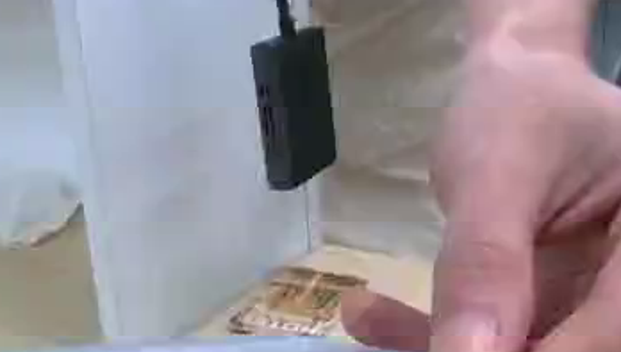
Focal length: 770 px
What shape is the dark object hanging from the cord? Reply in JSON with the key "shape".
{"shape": "rectangular box"}
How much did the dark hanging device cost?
I can't tell its price from the photo.
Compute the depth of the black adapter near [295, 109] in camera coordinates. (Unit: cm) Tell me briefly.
The range from the camera to the black adapter near [295, 109] is 35.0 cm.
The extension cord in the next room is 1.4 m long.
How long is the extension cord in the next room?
1.4 m
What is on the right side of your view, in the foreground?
A person's hand
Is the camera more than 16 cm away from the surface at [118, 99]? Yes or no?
Yes
